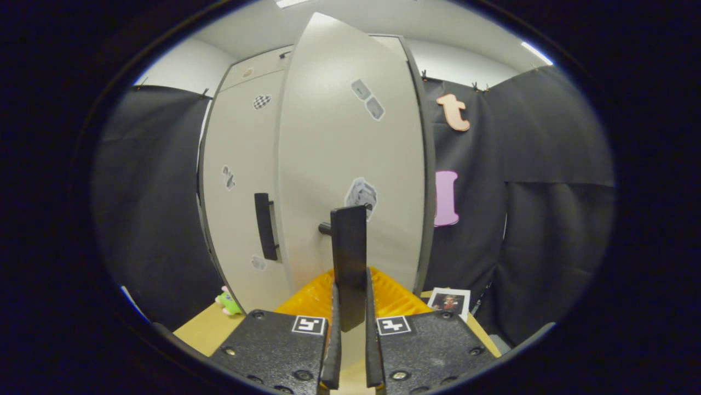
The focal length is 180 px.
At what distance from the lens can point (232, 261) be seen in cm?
34.9

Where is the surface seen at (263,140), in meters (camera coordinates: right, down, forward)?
(-0.179, -0.141, 0.302)

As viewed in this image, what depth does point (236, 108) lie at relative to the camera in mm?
296

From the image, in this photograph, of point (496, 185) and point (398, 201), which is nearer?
point (398, 201)

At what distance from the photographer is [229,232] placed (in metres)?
0.334

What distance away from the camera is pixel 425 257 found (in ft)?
1.004

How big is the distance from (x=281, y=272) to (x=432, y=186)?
37.2cm

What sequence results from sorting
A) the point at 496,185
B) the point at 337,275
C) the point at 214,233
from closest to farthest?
1. the point at 337,275
2. the point at 214,233
3. the point at 496,185

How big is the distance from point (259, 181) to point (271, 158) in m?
0.058

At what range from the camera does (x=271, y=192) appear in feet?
1.030

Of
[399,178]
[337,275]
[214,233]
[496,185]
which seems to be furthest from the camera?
[496,185]

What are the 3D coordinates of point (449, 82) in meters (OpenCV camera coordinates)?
(0.615, -0.847, 0.717)

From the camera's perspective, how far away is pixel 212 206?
32.6 cm

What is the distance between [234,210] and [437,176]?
0.829 metres

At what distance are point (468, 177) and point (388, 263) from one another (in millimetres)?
774

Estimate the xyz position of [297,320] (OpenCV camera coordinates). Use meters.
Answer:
(-0.026, 0.065, 0.063)

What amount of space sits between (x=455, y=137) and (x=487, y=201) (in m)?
0.438

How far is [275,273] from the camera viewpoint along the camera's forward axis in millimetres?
342

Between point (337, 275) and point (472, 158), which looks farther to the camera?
point (472, 158)

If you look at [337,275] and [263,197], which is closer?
[337,275]

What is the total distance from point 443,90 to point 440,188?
685mm

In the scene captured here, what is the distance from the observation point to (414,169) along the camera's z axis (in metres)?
0.282

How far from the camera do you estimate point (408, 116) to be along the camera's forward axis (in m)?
0.269
